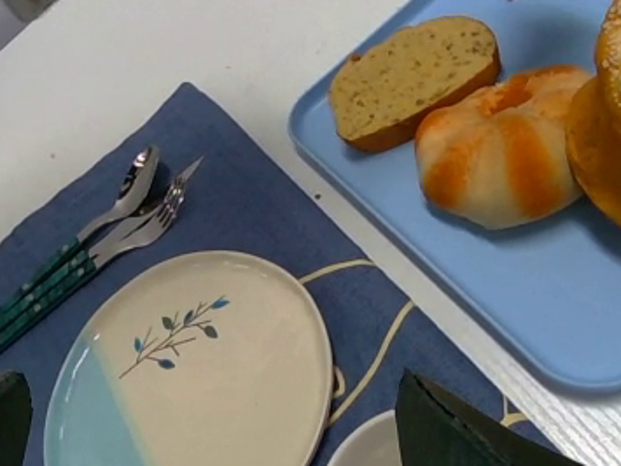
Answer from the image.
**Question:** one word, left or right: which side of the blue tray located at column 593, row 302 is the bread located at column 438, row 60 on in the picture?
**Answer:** Left.

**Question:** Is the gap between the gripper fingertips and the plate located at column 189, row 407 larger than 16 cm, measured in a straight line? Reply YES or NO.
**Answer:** YES.

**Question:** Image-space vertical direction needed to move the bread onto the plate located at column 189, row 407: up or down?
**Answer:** Down.

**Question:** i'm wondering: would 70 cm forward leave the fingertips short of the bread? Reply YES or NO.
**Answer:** NO.

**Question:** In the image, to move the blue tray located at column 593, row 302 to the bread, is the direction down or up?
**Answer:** Up.

